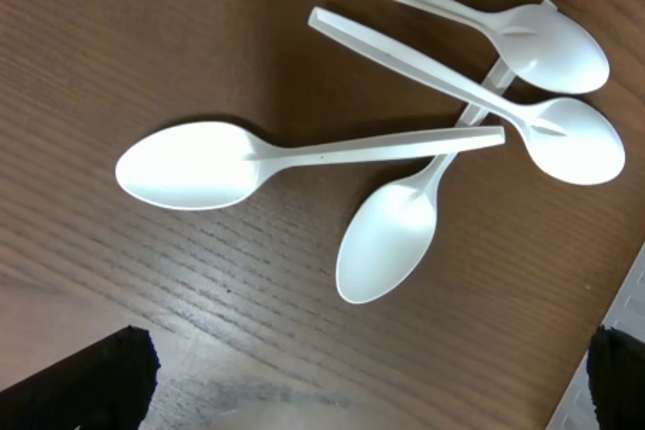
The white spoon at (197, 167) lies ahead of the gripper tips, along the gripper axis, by 0.11 metres.
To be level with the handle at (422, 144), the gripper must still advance 0.12 metres.
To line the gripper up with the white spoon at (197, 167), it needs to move 0.07 metres left.
